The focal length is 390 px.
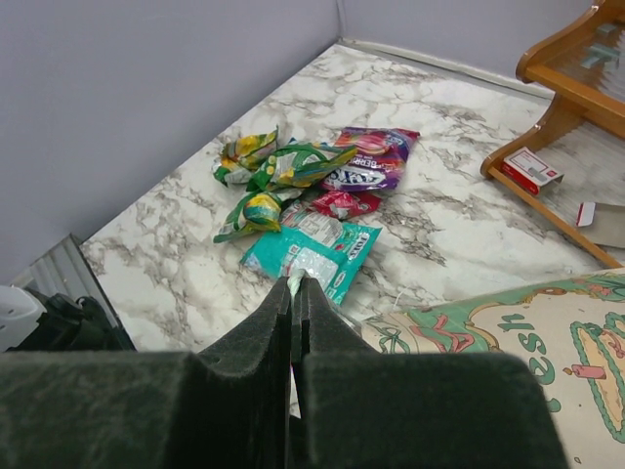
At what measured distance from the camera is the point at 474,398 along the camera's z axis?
3.2 cm

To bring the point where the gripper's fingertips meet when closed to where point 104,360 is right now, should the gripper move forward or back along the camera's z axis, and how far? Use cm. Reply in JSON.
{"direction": "back", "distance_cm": 11.5}

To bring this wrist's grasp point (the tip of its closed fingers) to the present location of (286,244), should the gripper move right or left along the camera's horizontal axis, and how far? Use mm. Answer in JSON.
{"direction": "left", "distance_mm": 31}

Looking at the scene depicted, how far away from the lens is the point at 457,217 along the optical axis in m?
0.527

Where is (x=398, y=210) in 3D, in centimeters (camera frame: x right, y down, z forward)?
(12.4, -3.8, 56.2)

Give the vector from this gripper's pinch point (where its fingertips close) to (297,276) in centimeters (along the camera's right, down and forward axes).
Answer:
(-1.5, 3.4, 35.6)

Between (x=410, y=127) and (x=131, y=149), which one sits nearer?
(x=410, y=127)

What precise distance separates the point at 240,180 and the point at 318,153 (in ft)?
0.482

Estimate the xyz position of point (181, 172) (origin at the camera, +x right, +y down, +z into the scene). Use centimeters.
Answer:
(-26.7, -12.8, 77.0)

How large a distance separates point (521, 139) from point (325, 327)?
536 millimetres

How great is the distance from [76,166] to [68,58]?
18.5cm

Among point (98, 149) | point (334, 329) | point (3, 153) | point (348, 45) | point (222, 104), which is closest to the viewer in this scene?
point (334, 329)

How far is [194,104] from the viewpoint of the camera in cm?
77.3

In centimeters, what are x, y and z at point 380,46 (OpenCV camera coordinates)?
(14.3, -41.1, 82.8)

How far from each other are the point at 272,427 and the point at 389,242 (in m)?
0.489

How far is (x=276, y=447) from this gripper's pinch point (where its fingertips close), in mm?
81

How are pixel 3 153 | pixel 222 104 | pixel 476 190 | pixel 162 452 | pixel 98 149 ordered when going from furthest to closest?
1. pixel 222 104
2. pixel 98 149
3. pixel 3 153
4. pixel 476 190
5. pixel 162 452

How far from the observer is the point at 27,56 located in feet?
1.876

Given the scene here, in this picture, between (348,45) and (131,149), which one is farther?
(348,45)

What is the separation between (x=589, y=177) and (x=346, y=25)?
63.1 centimetres

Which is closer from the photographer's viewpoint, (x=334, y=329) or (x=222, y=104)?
(x=334, y=329)

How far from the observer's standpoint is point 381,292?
49.6 cm

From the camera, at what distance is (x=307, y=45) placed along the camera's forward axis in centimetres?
87.0

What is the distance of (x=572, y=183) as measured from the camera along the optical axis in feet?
1.658

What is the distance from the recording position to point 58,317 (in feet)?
1.543

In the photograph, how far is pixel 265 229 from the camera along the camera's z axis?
0.550 m

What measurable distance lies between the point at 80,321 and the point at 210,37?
21.65 inches
